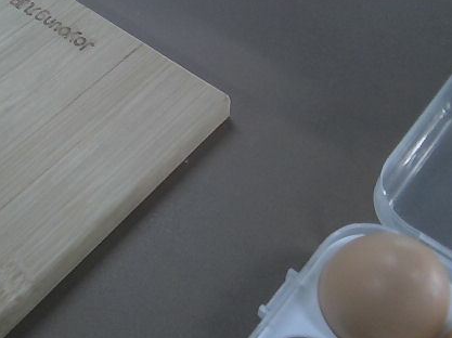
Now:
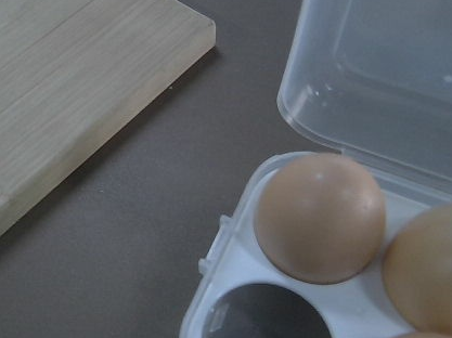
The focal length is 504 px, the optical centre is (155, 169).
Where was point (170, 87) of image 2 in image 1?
[186, 160]
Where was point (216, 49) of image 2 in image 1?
[229, 120]
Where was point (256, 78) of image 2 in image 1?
[270, 152]
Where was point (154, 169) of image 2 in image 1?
[172, 248]
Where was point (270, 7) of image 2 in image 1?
[282, 76]
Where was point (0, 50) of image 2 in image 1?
[19, 124]
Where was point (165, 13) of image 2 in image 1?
[180, 87]
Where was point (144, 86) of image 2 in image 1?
[162, 164]
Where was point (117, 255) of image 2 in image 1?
out of view
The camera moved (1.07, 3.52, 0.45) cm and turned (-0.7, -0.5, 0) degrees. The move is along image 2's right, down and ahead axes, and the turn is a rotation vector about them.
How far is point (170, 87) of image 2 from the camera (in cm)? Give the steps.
Same point in image 1: (186, 160)
Lens distortion: small
Without the rotation = (186, 160) rotated by (0.7, 0.5, 0) degrees = (190, 154)
Shift in y = 154 - 87 = 67 px
Pixels from centre = 154 - 169 = -15 px
Depth = (focal length · move down - pixels from centre · move ahead) / shift = (504 · 3.52 - (-15) · 0.45) / 67 = (1774.08 - (-6.75)) / 67 = 1780.83 / 67 = 26.6 cm
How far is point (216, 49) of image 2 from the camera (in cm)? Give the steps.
Same point in image 1: (229, 120)
Lens distortion: small
Without the rotation = (229, 120) rotated by (0.7, 0.5, 0) degrees = (234, 114)
Shift in y = 114 - 49 = 65 px
Pixels from centre = 114 - 169 = -55 px
Depth = (focal length · move down - pixels from centre · move ahead) / shift = (504 · 3.52 - (-55) · 0.45) / 65 = (1774.08 - (-24.75)) / 65 = 1798.83 / 65 = 27.7 cm
